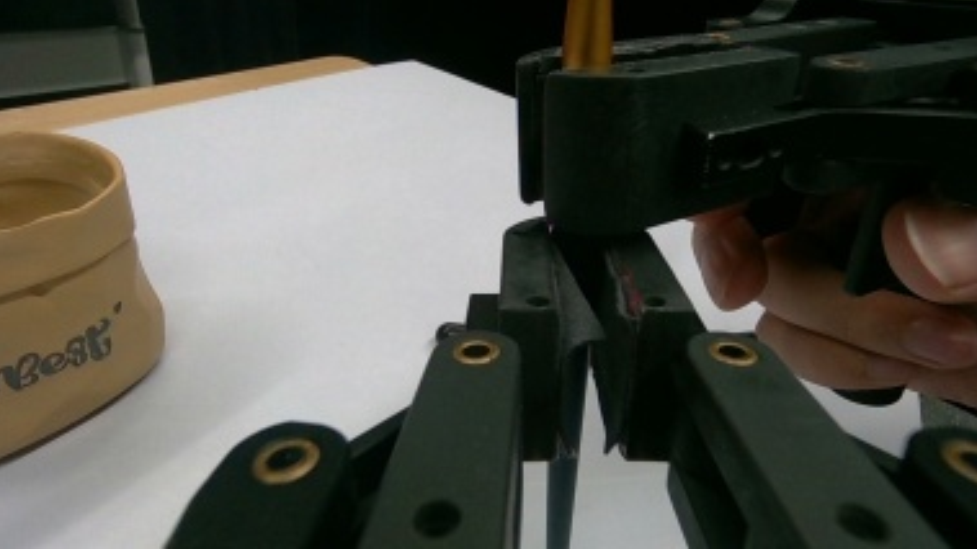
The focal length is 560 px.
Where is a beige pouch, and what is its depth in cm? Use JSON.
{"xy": [47, 305], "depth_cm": 15.8}
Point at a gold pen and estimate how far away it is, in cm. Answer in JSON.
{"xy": [589, 1], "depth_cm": 8.7}
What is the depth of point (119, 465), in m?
0.18
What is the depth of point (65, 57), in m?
1.41
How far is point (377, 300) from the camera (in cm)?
26.4
